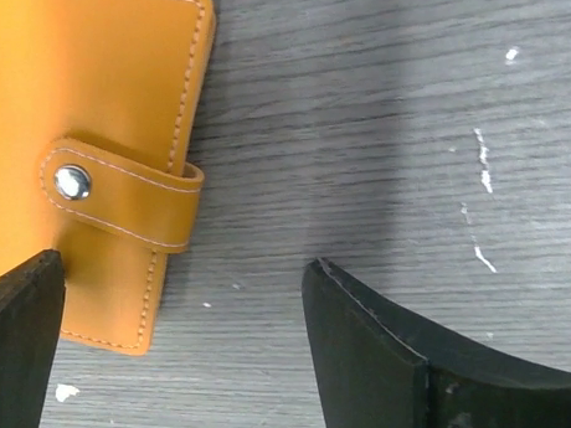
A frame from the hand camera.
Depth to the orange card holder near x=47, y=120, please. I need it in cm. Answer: About 12.9 cm
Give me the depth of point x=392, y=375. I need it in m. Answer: About 0.087 m
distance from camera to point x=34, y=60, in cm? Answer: About 12.4 cm
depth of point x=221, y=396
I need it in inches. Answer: About 6.9 in
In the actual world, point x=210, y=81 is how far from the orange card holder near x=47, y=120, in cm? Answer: About 4.4 cm
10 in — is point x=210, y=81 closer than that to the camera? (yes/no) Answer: Yes
